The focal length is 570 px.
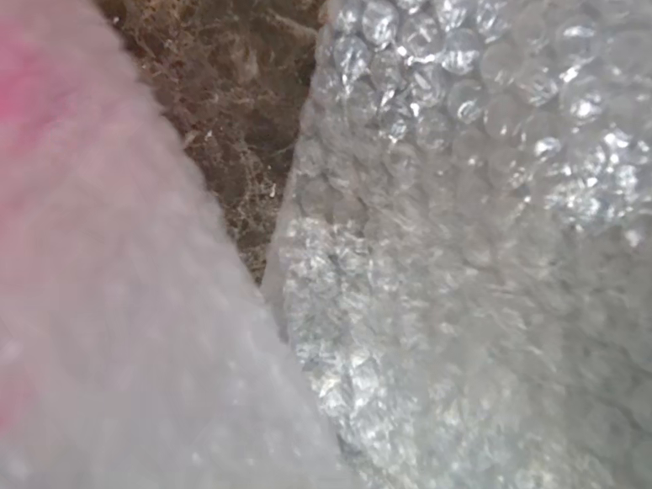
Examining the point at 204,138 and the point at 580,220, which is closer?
the point at 580,220

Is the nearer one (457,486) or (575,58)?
(575,58)

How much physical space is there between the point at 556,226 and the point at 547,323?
2.1 cm

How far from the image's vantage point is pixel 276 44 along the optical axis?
0.615 ft

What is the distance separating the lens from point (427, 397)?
0.486 feet

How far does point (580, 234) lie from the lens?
0.380 ft

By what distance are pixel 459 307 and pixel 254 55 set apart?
0.357ft

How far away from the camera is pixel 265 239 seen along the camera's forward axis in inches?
7.50

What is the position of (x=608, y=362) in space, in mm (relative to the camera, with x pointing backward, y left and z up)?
(-115, -60, -23)

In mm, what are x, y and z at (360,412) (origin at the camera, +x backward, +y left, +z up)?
(-162, -10, -44)

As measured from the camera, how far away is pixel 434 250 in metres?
0.142

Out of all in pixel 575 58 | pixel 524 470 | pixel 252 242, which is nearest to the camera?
pixel 575 58

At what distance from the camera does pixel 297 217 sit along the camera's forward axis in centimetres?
16.2

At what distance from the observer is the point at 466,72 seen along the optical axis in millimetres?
125

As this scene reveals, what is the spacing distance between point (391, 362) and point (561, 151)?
7.0 centimetres

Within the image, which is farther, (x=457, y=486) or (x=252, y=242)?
(x=252, y=242)

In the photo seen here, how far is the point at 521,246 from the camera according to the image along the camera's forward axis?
0.411 ft

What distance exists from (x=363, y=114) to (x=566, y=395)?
7.9 centimetres

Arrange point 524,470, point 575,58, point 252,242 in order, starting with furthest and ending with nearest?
point 252,242
point 524,470
point 575,58

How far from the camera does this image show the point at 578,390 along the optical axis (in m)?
0.121

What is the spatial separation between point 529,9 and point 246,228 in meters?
0.115

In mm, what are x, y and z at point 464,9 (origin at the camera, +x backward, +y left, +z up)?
(-121, -31, 49)

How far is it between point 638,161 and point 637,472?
0.060 metres
